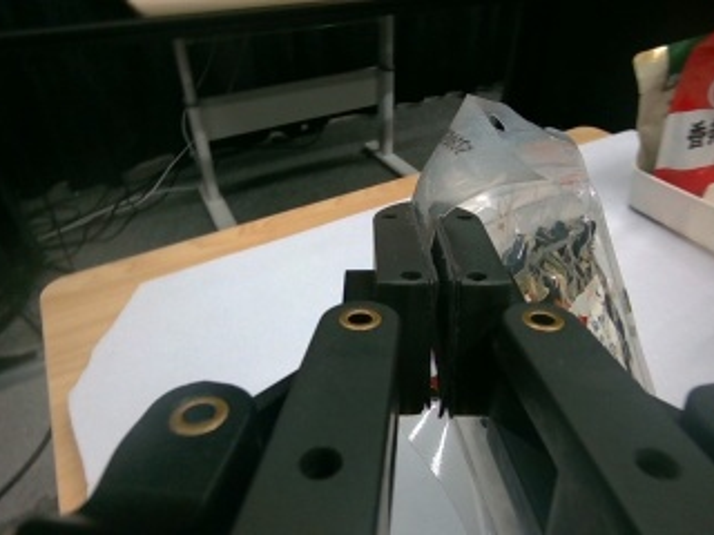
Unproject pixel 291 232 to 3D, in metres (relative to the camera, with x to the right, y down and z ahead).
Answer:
(-0.071, -0.038, 0.537)

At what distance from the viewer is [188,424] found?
6.0 cm

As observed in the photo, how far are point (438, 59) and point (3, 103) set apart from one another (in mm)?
1938

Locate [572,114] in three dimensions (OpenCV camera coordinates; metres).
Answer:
(0.630, -0.447, 1.370)

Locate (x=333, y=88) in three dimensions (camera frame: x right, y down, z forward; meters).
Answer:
(-0.088, -0.703, 1.903)

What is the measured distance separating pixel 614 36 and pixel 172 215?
1.539m

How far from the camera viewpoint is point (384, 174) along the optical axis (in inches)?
81.24

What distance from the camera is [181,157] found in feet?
6.962

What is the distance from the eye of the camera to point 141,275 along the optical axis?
48.8cm

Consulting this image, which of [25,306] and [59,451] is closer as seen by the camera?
[59,451]

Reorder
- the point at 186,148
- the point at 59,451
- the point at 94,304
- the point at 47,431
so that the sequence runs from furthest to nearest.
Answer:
the point at 186,148 → the point at 47,431 → the point at 94,304 → the point at 59,451

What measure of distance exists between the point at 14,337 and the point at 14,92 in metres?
0.906

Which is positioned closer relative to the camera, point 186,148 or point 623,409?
point 623,409

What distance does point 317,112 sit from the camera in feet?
6.382

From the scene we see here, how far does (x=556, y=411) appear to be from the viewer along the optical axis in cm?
5.9

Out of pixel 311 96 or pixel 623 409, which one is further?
pixel 311 96

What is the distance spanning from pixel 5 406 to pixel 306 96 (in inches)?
53.34

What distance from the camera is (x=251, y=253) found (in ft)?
1.590

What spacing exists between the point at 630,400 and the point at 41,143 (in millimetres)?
2221

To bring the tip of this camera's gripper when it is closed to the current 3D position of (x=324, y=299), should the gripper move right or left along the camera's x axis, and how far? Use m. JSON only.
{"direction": "left", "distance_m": 0.040}

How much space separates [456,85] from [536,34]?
4.539 ft

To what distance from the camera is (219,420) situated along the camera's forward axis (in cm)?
6.1

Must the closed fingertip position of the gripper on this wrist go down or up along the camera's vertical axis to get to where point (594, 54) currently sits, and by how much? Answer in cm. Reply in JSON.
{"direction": "up", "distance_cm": 55.5}

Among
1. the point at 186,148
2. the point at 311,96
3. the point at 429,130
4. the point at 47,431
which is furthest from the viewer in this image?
the point at 429,130

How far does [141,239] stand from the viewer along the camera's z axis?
1.721 meters

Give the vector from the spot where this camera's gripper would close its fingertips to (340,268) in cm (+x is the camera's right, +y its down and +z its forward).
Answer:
(-2.7, 0.6, 35.4)

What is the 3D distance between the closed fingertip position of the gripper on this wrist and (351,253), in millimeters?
374
